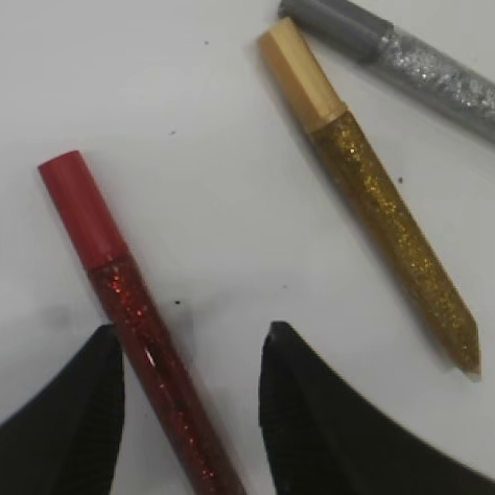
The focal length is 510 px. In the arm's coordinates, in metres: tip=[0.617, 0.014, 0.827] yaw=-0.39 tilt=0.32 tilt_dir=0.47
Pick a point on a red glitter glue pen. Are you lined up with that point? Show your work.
Red glitter glue pen: at (136, 325)
Spot straight below the gripper: (162, 292)
Gap right in the image ≈ -0.010 m
Gap up in the image ≈ -0.005 m
Image right, in the arm's axes = (cos(yaw), sin(yaw)) = (cos(-0.39), sin(-0.39)) = (0.925, -0.380)
Image up, in the arm's axes = (-sin(yaw), cos(yaw)) = (0.380, 0.925)
Move = gap right · image right + gap up · image up = -0.010 · (0.925, -0.380) + (-0.005) · (0.380, 0.925) = (-0.011, -0.001) m
Goal = tip + move = (0.617, 0.014) + (-0.011, -0.001) = (0.606, 0.013) m
Length of the move = √((-0.011)² + (-0.001)²) = 0.011 m
Lined up (within 0.02 m)? 0.011 < 0.02, so yes
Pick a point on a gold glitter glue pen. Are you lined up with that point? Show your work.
Gold glitter glue pen: at (371, 192)
Spot straight below the gripper: (162, 292)
Gap right in the image ≈ 0.063 m
Gap up in the image ≈ 0.030 m
Image right, in the arm's axes = (cos(yaw), sin(yaw)) = (cos(-0.39), sin(-0.39)) = (0.925, -0.380)
Image up, in the arm's axes = (-sin(yaw), cos(yaw)) = (0.380, 0.925)
Move = gap right · image right + gap up · image up = 0.063 · (0.925, -0.380) + 0.030 · (0.380, 0.925) = (0.070, 0.004) m
Goal = tip + move = (0.617, 0.014) + (0.070, 0.004) = (0.687, 0.018) m
Length of the move = √(0.070² + 0.004²) = 0.070 m
Lined up (within 0.02 m)? 0.070 ≥ 0.02, so no
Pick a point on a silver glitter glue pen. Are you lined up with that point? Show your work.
Silver glitter glue pen: at (407, 68)
Spot straight below the gripper: (162, 292)
Gap right in the image ≈ 0.075 m
Gap up in the image ≈ 0.067 m
Image right, in the arm's axes = (cos(yaw), sin(yaw)) = (cos(-0.39), sin(-0.39)) = (0.925, -0.380)
Image up, in the arm's axes = (-sin(yaw), cos(yaw)) = (0.380, 0.925)
Move = gap right · image right + gap up · image up = 0.075 · (0.925, -0.380) + 0.067 · (0.380, 0.925) = (0.095, 0.033) m
Goal = tip + move = (0.617, 0.014) + (0.095, 0.033) = (0.712, 0.047) m
Length of the move = √(0.095² + 0.033²) = 0.101 m
Lined up (within 0.02 m)? 0.101 ≥ 0.02, so no
